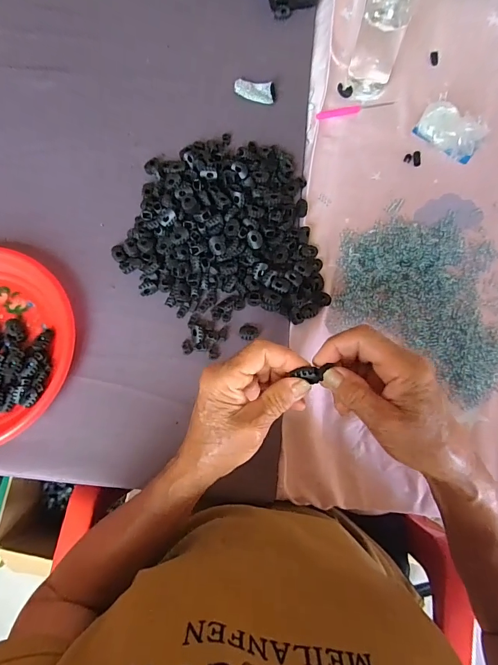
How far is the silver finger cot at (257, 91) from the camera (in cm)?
50.6
